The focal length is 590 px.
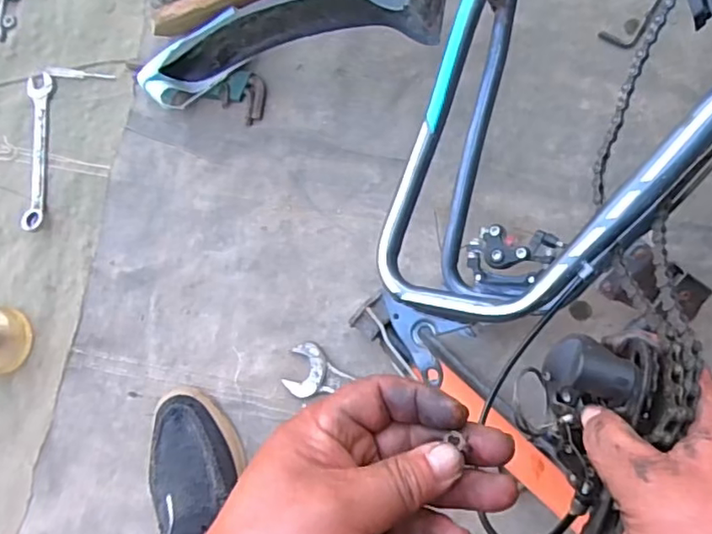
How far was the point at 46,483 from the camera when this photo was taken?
737 mm

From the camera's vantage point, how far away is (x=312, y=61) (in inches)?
26.32

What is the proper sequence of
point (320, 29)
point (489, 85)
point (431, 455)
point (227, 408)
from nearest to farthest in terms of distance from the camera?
point (431, 455), point (489, 85), point (320, 29), point (227, 408)

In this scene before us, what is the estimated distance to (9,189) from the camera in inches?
29.63

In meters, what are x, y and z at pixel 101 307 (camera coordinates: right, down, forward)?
(-0.296, 0.046, 0.725)

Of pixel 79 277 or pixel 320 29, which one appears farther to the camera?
pixel 79 277

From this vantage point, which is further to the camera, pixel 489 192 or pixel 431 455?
pixel 489 192

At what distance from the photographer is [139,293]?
28.10 inches

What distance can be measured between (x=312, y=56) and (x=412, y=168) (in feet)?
0.92

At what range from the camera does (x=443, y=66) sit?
0.46 m

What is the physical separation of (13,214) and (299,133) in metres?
0.36

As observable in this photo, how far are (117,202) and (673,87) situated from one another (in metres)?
0.63

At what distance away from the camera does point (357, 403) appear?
0.913 ft

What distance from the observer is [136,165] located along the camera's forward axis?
70.5cm

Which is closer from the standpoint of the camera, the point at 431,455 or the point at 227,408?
the point at 431,455

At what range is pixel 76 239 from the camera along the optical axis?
2.405ft

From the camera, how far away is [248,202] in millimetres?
683

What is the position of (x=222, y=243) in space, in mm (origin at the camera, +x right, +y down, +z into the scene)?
(-151, -28, 695)

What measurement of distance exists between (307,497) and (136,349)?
52.4cm

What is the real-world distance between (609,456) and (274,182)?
0.49m

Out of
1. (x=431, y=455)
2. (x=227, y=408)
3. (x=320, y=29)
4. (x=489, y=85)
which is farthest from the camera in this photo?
(x=227, y=408)

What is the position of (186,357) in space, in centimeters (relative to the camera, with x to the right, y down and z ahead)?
(-19.0, 10.2, 69.5)

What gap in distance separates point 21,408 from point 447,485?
65.7 cm
